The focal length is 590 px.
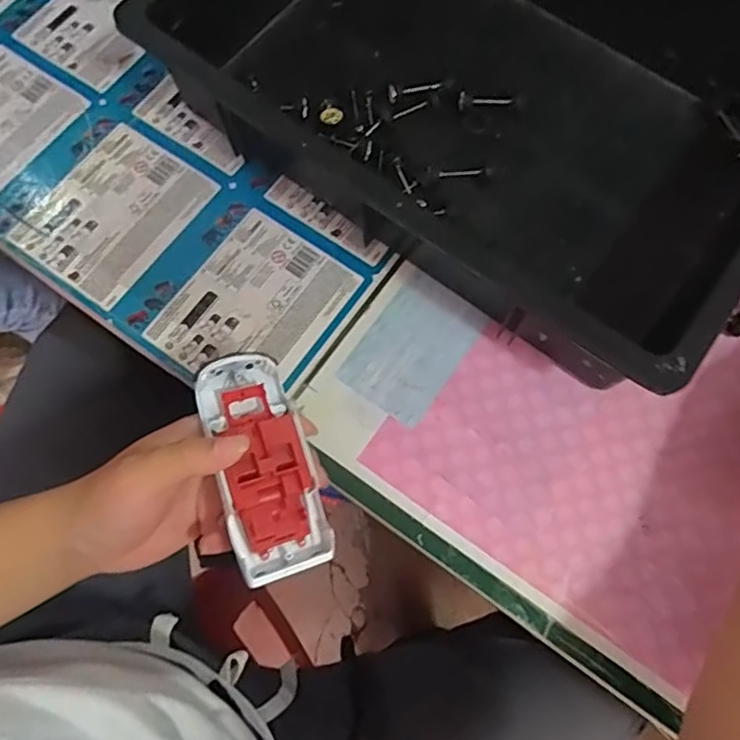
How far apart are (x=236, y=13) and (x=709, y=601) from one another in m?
0.553

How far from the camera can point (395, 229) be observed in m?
0.453

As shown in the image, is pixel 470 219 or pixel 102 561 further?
pixel 470 219

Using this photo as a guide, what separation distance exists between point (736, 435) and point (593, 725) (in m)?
0.271

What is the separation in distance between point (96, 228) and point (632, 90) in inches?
17.77

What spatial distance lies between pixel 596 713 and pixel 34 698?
0.423m

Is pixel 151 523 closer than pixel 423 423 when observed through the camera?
Yes

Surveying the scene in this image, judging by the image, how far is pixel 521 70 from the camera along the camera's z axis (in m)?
0.490

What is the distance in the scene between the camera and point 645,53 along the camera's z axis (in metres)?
0.501

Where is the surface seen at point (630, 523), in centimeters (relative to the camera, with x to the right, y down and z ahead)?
(17.5, 10.3, 39.5)

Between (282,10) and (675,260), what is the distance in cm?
39.3

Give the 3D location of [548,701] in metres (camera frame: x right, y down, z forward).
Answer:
(0.150, 0.277, 0.492)

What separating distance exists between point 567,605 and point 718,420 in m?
0.170

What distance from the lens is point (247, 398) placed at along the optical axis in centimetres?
35.6

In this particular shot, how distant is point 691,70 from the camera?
48.4 cm

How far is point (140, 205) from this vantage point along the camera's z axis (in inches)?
18.27

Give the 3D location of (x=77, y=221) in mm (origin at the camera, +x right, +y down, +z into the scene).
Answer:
(-228, -116, 457)

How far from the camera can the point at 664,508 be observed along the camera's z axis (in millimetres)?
396

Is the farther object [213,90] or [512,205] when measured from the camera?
[512,205]

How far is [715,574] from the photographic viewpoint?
0.378 metres

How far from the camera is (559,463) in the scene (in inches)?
16.09

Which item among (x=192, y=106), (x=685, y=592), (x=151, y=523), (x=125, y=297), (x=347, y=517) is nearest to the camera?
(x=151, y=523)

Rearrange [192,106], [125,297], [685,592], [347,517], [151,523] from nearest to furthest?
1. [151,523]
2. [685,592]
3. [125,297]
4. [192,106]
5. [347,517]
